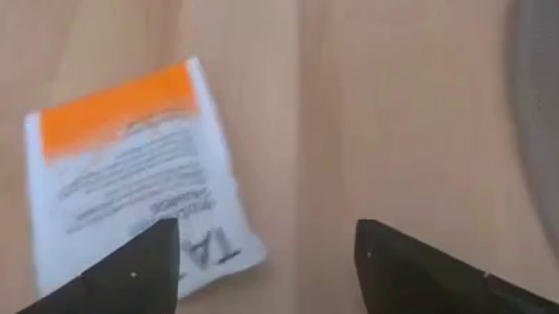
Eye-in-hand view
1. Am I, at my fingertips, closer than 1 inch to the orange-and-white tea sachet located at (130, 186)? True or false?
false
